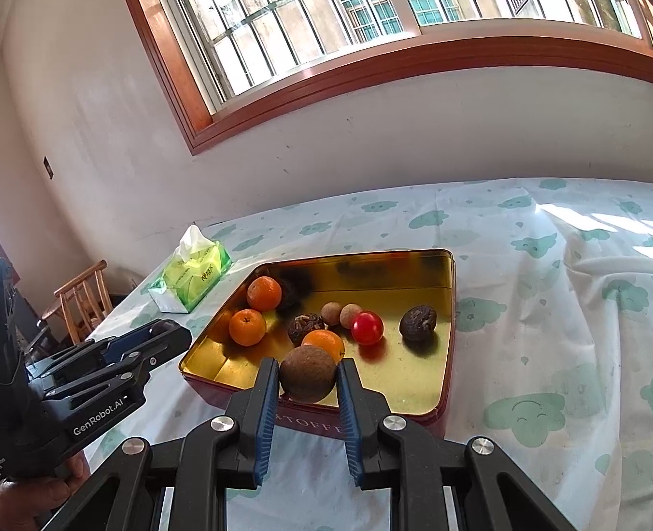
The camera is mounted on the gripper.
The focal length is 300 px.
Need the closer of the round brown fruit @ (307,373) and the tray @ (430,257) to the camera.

The round brown fruit.

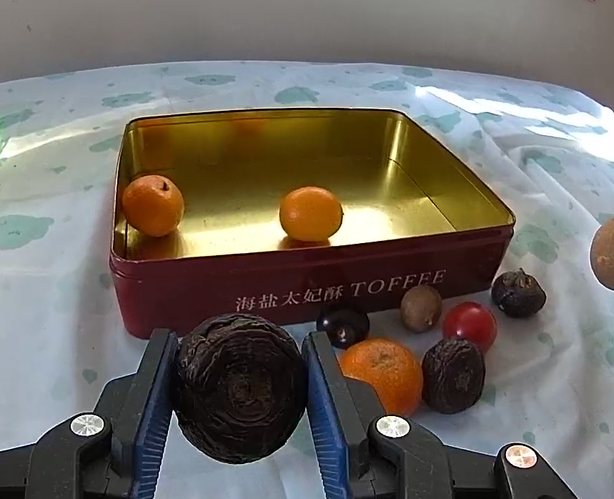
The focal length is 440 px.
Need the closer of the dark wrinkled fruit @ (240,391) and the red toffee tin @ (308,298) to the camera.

The dark wrinkled fruit.

